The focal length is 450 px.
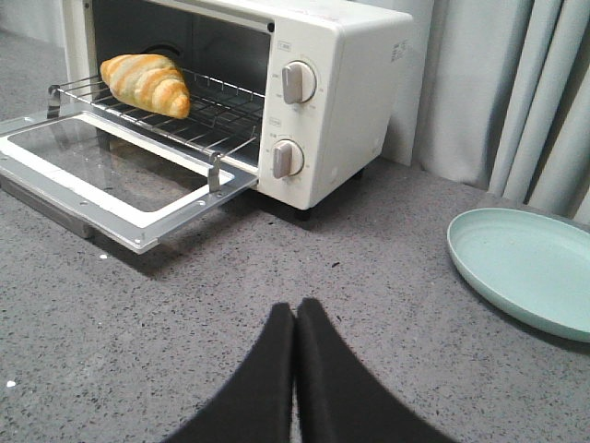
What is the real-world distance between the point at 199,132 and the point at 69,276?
0.887 ft

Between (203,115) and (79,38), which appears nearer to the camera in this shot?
(79,38)

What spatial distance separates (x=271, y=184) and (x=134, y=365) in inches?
8.73

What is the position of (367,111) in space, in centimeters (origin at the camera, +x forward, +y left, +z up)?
(49.1, -7.5, 10.9)

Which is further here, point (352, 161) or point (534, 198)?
point (534, 198)

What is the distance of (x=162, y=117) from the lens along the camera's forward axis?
22.53 inches

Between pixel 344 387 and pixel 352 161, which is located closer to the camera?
pixel 344 387

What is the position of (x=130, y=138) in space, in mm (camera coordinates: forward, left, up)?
(524, 194, 84)

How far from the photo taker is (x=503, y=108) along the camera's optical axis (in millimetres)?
586

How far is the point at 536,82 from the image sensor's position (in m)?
0.552

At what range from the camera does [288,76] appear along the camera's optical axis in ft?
1.269

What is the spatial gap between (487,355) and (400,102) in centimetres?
39.0

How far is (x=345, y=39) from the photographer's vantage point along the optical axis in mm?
379

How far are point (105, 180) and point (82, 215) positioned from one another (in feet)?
0.429

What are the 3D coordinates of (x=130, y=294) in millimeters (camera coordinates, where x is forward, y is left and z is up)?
(360, 133, -66)

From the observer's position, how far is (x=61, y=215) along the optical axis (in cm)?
41.3

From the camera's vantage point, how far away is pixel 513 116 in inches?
22.53

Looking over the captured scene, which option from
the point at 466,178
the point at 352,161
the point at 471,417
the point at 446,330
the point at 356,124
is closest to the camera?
the point at 471,417

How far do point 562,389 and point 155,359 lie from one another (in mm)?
298

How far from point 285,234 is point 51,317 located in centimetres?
22.0

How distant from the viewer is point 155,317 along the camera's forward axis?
0.343 metres

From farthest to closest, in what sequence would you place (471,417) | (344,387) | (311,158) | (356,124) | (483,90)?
1. (483,90)
2. (356,124)
3. (311,158)
4. (471,417)
5. (344,387)

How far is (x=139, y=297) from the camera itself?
0.359 metres
